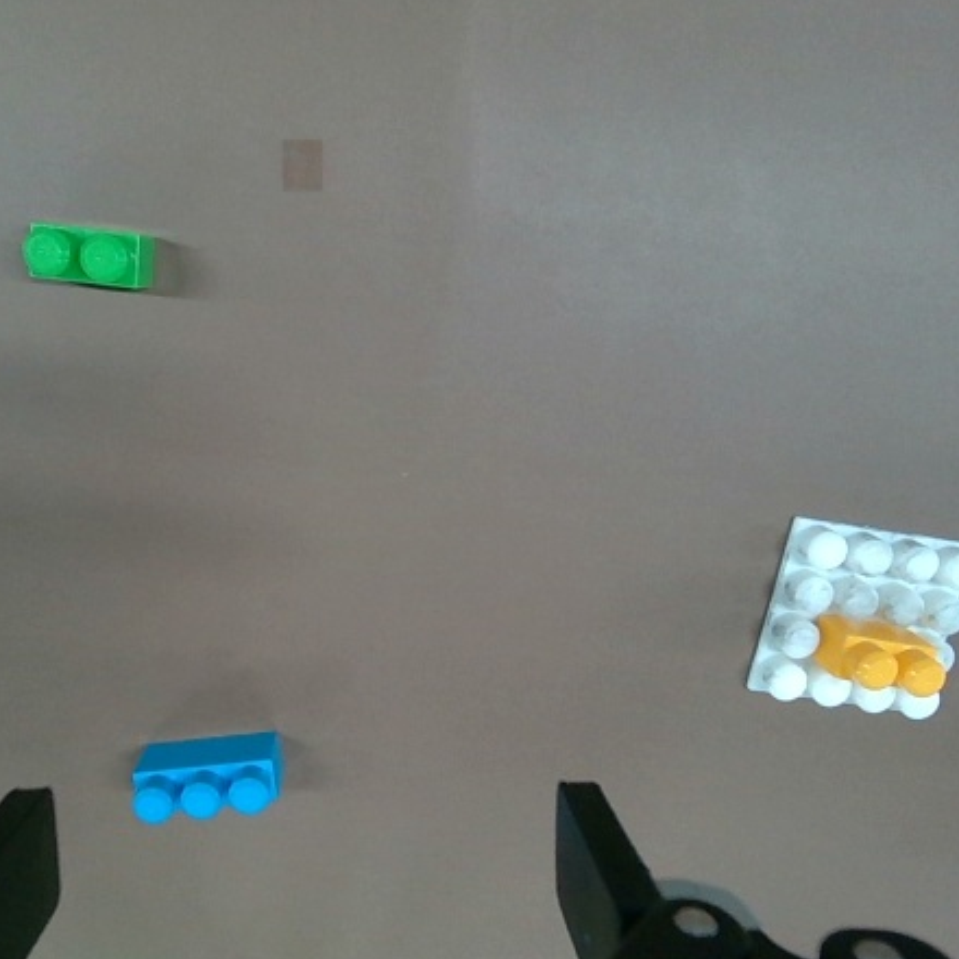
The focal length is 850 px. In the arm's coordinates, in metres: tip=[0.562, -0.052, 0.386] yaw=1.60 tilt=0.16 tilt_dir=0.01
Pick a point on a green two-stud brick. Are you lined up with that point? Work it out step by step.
Green two-stud brick: at (92, 256)
Going straight down, the gripper lands at: (349, 425)
Offset right in the picture ≈ -0.140 m
Offset up in the picture ≈ 0.108 m
Picture right, in the arm's axes = (cos(yaw), sin(yaw)) = (cos(1.60), sin(1.60)) = (-0.029, 1.000)
Picture up, in the arm's axes = (-sin(yaw), cos(yaw)) = (-1.000, -0.029)
Move = offset right * picture right + offset up * picture up = -0.140 * (-0.029, 1.000) + 0.108 * (-1.000, -0.029) = (-0.104, -0.143) m
New position = tip + move = (0.562, -0.052) + (-0.104, -0.143) = (0.458, -0.195) m
Distance to move = sqrt((-0.104)^2 + (-0.143)^2) = 0.177 m
Lined up (within 0.02 m)? 0.177 >= 0.02, so no
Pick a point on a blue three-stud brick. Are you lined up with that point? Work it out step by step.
Blue three-stud brick: at (208, 777)
Going straight down, the gripper lands at: (349, 425)
Offset right in the picture ≈ -0.098 m
Offset up in the picture ≈ -0.225 m
Picture right, in the arm's axes = (cos(yaw), sin(yaw)) = (cos(1.60), sin(1.60)) = (-0.029, 1.000)
Picture up, in the arm's axes = (-sin(yaw), cos(yaw)) = (-1.000, -0.029)
Move = offset right * picture right + offset up * picture up = -0.098 * (-0.029, 1.000) + (-0.225) * (-1.000, -0.029) = (0.228, -0.091) m
New position = tip + move = (0.562, -0.052) + (0.228, -0.091) = (0.790, -0.143) m
Distance to move = sqrt(0.228^2 + (-0.091)^2) = 0.245 m
Lined up (within 0.02 m)? 0.245 >= 0.02, so no
